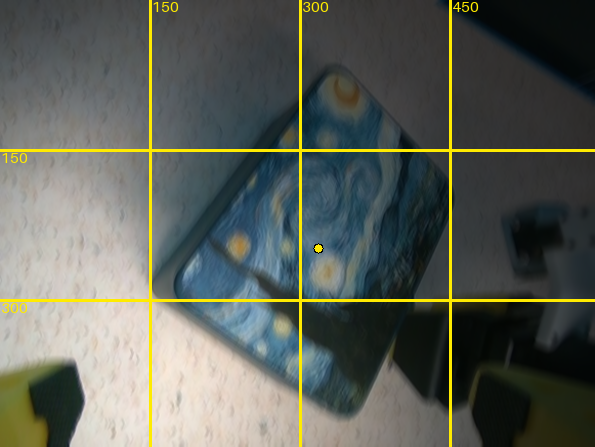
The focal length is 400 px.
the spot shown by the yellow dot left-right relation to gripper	right
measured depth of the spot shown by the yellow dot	8.7 inches
